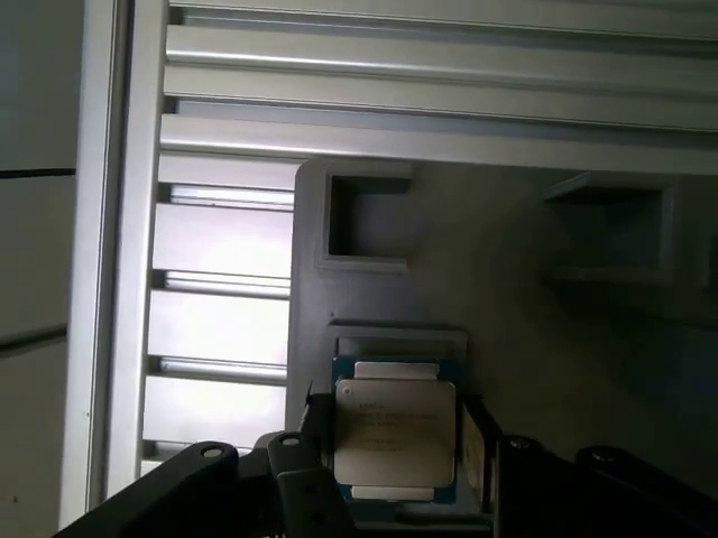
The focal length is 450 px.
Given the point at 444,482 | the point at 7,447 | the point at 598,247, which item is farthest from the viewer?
the point at 7,447

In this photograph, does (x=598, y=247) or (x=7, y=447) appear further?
(x=7, y=447)

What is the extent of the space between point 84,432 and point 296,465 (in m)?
0.16

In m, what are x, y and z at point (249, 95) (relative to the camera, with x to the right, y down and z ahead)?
(-0.050, -0.080, 0.198)

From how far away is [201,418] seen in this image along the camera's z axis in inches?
8.02

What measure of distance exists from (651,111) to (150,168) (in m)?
0.23

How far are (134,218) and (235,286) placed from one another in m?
0.06

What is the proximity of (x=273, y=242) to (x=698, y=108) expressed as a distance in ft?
0.65

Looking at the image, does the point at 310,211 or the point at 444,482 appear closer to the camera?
the point at 444,482

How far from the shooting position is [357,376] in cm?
15.8

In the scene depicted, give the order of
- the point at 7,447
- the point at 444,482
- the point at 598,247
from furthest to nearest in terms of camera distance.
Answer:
the point at 7,447 > the point at 598,247 > the point at 444,482

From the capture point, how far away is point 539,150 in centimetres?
19.5

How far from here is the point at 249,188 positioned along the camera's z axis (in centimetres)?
20.0

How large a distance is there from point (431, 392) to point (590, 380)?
0.278 ft

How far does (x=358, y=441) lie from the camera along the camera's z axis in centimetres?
15.6

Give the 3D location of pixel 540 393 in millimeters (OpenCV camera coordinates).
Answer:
(79, 53, 194)

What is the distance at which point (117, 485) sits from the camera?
0.20m

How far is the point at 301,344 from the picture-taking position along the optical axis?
7.62 inches

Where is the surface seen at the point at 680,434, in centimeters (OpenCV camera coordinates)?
(14.1, 7.1, 19.3)

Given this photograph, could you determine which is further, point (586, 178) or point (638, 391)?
point (638, 391)

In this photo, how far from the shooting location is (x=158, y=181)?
0.659ft

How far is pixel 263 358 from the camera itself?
0.20 meters

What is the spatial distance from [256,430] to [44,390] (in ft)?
3.68
